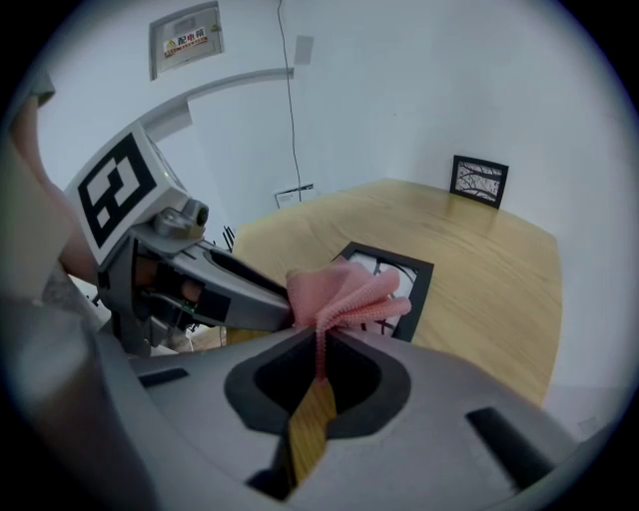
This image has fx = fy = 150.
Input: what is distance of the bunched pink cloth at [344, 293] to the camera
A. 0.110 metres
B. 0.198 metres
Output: A
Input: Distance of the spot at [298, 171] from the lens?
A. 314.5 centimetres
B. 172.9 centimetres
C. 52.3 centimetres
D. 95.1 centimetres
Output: D
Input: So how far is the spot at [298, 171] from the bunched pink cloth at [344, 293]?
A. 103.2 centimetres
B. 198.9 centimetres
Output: A
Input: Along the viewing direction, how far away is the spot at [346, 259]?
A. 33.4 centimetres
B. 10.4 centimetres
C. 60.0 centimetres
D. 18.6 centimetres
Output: D
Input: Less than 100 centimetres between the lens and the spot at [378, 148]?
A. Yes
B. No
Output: A
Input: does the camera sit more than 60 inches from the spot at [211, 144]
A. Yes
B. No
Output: B
